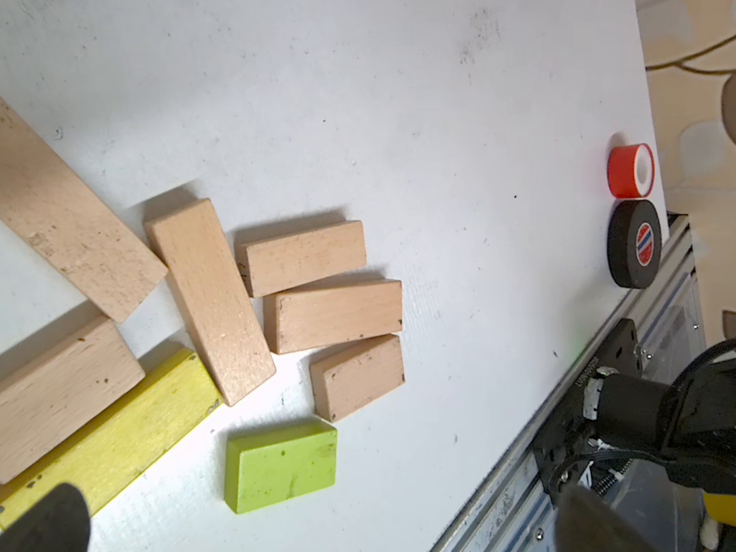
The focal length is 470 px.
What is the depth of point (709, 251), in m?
0.61
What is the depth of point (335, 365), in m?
0.26
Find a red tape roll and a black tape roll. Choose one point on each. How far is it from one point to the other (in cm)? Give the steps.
Red tape roll: at (631, 170), depth ≈ 46.2 cm
Black tape roll: at (634, 253), depth ≈ 47.3 cm
Difference in the image plane ≈ 7.7 cm
Depth difference = 47.3 − 46.2 = 1.1 cm
Straight-line distance = √(difference in the image plane² + depth difference²) = √(7.7² + 1.1²) = 7.8 cm
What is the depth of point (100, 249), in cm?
18.9
